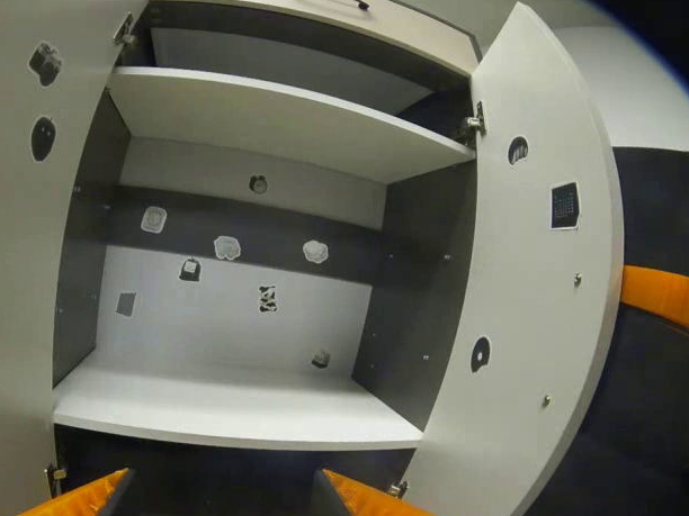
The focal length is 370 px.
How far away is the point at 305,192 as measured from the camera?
0.659 m

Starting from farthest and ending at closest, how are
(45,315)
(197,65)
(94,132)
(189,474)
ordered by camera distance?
(197,65)
(189,474)
(94,132)
(45,315)

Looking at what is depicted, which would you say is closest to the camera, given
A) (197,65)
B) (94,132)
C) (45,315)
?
(45,315)

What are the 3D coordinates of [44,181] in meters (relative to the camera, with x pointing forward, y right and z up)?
(0.207, -0.225, 0.084)

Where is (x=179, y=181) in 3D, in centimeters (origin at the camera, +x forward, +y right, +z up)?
(59.1, -28.4, 16.8)

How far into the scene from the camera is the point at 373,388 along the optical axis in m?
0.576

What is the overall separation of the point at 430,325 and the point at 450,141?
0.289 meters

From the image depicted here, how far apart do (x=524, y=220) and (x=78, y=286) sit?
21.72 inches

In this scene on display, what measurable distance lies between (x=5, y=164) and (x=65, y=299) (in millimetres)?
265

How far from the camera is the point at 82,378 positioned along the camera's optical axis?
1.148 ft

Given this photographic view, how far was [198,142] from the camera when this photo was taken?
0.586 metres

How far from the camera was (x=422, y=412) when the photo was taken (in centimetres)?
43.1

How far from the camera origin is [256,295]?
2.044ft

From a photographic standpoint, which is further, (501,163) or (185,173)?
(185,173)

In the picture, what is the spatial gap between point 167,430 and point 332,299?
0.424m

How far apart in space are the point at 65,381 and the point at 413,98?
77.6 centimetres

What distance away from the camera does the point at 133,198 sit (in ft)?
1.849

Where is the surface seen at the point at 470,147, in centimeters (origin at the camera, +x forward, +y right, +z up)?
(47.3, 18.8, 18.0)

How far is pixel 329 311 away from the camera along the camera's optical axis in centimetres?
66.2

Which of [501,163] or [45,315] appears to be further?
[501,163]

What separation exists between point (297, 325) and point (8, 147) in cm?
56.4

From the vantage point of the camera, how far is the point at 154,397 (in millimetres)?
354

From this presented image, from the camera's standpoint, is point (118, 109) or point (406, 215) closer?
point (118, 109)
